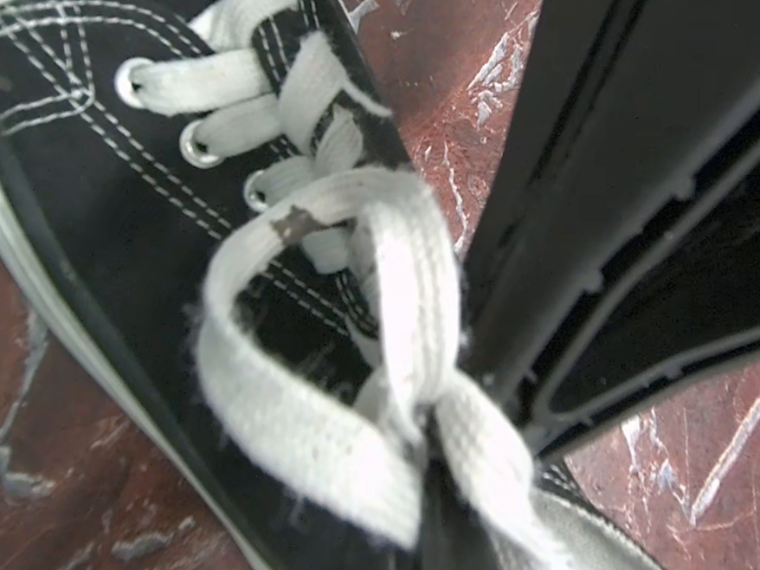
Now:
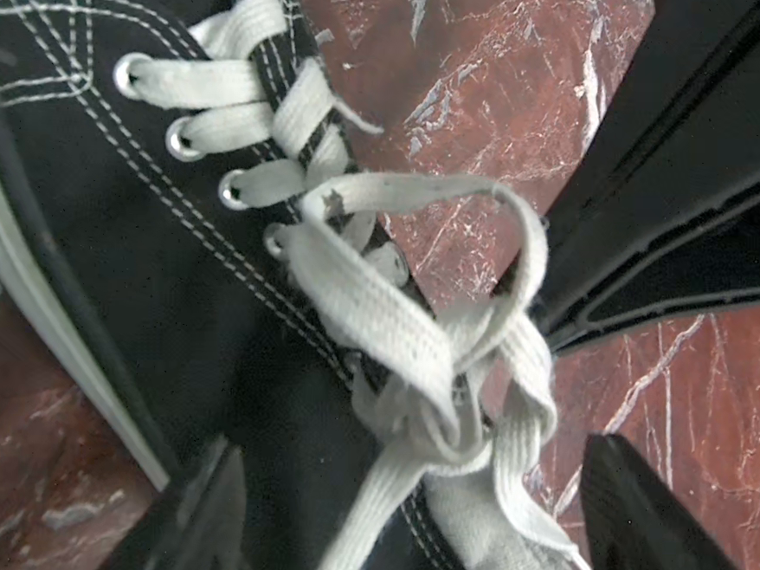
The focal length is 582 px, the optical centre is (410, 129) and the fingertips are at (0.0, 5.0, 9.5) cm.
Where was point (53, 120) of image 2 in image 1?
[58, 142]
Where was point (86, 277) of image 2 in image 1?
[110, 304]
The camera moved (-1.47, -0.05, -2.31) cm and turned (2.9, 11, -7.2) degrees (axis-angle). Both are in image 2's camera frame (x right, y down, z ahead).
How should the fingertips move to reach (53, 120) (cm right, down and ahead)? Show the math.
In image 1: (58, 142)
Lens distortion: small
Without the rotation = (58, 142) rotated by (-2.9, -11, 7.2) degrees = (-118, 117)
Parallax in x = -118 − 53 = -171 px
Pixels from centre = -118 − 410 = -528 px
Depth = (focal length × move right − pixels from centre × move ahead) ÷ parallax = (582 × (-1.47) − (-528) × (-2.31)) ÷ (-171) = (-855.54 − 1219.68) ÷ (-171) = -2075.22 ÷ (-171) = 12.1 cm
Right of the camera = (x − centre x) × depth ÷ focal length = (53 − 410) × 12.1 ÷ 582 = -7.4 cm
Down from the camera = (y − centre y) × depth ÷ focal length = (120 − 129) × 12.1 ÷ 582 = -0.2 cm
From the fingertips = (right, down, depth) − fingertips = (-7.4, -0.2, 12.1) − (0.0, 5.0, 9.5) = (-7.4, -5.2, 2.6) cm
Would the fingertips close on that exact spot? no
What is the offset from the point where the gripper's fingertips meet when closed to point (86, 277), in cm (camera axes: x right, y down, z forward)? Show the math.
In image 1: (110, 304)
Lens distortion: small
Without the rotation = (110, 304) rotated by (-2.9, -11, 7.2) degrees = (-82, 310)
Parallax in x = -82 − 86 = -168 px
Pixels from centre = -82 − 410 = -492 px
Depth = (focal length × move right − pixels from centre × move ahead) ÷ parallax = (582 × (-1.47) − (-492) × (-2.31)) ÷ (-168) = (-855.54 − 1136.52) ÷ (-168) = -1992.06 ÷ (-168) = 11.9 cm
Right of the camera ≈ -6.6 cm
Down from the camera ≈ 2.8 cm
From the fingertips = (right, down, depth) − fingertips = (-6.6, 2.8, 11.9) − (0.0, 5.0, 9.5) = (-6.6, -2.2, 2.4) cm
Would the fingertips close on that exact spot? no
